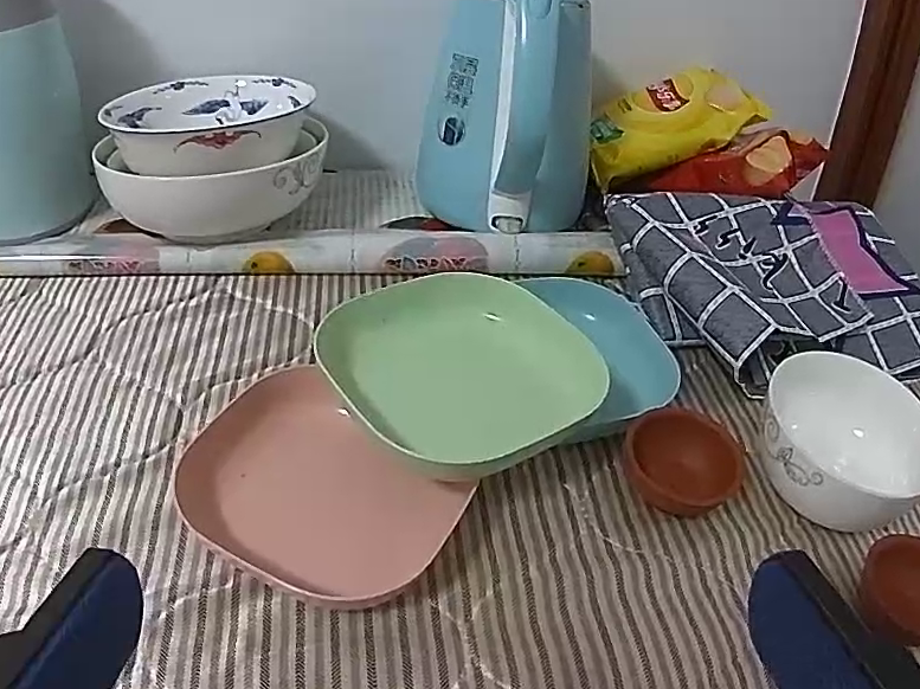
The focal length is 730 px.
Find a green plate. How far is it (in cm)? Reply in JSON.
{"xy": [460, 372], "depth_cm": 42.0}
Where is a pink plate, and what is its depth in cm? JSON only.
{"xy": [317, 490], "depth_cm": 38.0}
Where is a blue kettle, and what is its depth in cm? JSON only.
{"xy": [507, 105], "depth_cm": 51.9}
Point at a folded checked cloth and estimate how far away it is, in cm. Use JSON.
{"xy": [779, 271], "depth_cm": 53.1}
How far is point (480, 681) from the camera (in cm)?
30.5
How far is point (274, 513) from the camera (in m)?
0.367
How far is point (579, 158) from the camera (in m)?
0.590
